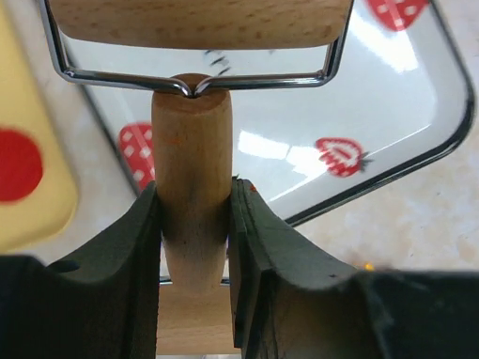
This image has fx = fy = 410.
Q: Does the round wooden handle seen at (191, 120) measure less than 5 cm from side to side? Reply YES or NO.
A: YES
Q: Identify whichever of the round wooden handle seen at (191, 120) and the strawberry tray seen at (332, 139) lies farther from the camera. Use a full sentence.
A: Comparing the strawberry tray seen at (332, 139) and the round wooden handle seen at (191, 120), the more distant object is the strawberry tray.
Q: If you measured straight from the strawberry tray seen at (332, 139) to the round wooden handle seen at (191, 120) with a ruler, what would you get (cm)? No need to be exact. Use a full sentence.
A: The vector from the strawberry tray seen at (332, 139) to the round wooden handle seen at (191, 120) has a length of 24 cm.
